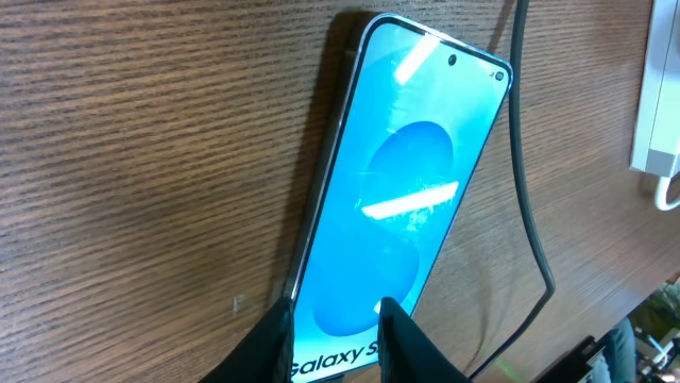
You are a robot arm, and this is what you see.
Question: Horizontal alignment with the phone at (426, 88) requires moving which way, left or right?
Answer: Right!

Question: Tell me the distance from the camera to the phone at (426, 88).
Answer: About 0.107 m.

Question: For the phone at (426, 88), give the up-or-down offset from the gripper's boresight in the wrist image.
Answer: 0.054 m up relative to the gripper axis.

